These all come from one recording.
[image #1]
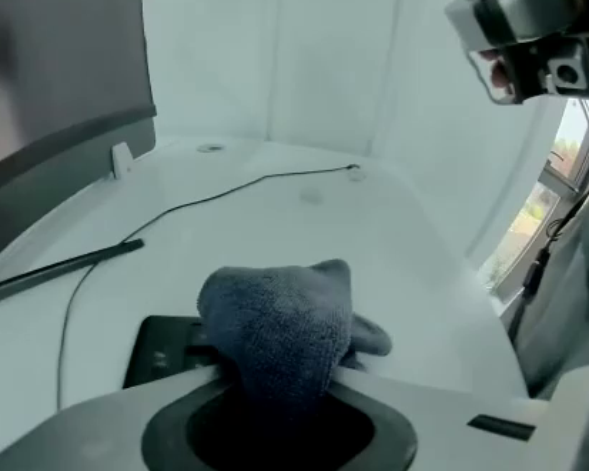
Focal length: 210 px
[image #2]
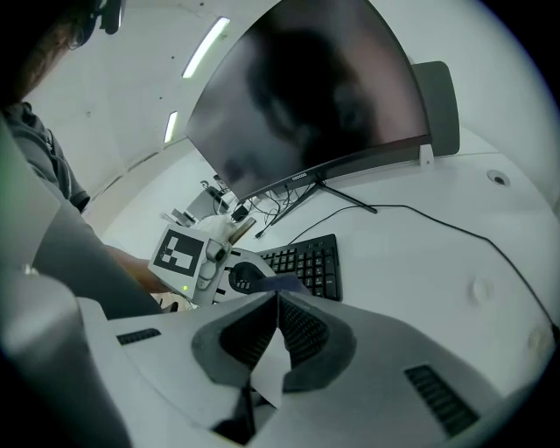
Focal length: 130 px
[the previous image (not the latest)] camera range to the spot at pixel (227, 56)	17.9 in.
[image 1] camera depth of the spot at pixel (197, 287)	6.4 in.
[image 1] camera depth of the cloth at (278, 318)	3.1 in.
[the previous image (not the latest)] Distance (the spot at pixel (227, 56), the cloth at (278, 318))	25.2 in.
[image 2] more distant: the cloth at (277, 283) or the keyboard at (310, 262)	The keyboard.
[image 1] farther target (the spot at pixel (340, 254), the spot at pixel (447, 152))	The spot at pixel (447, 152).
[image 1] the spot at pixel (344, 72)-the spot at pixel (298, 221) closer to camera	The spot at pixel (298, 221).
